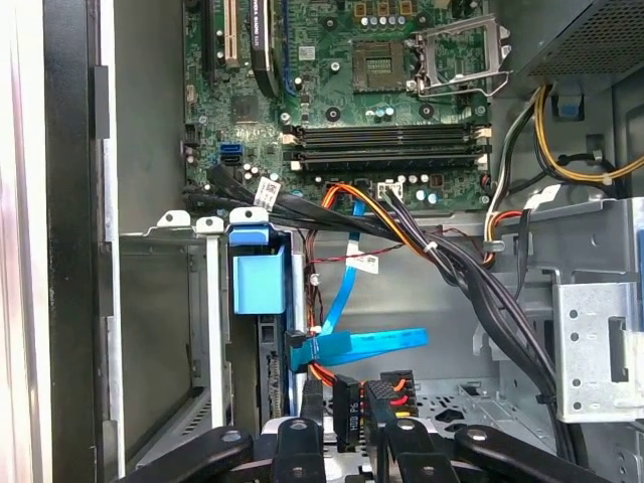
Need the closer of point column 36, row 270 and point column 164, row 182 to the camera. Tell me briefly.

Point column 164, row 182, it seems.

How far off is point column 572, row 175 from point column 164, row 182 (m)? Tell me briefly.

Close to 0.290 m.

How far away from the viewer does point column 19, row 421 sit (m)? Tell me briefly.

Roughly 0.344 m.

How long would a straight line from point column 570, row 244 to point column 438, row 170 be (m)? Tell me briefly.

Best guess: 0.124 m.

Judge whether point column 438, row 170 lies more than 0.2 m away from the camera.

yes

I want the one farther from the camera, point column 570, row 244 or point column 572, row 175. Tell me briefly.

It's point column 572, row 175.

Between point column 36, row 270 and point column 394, row 217, what's the distance (m)? Tell me briefly.

Around 0.310 m, point to point.

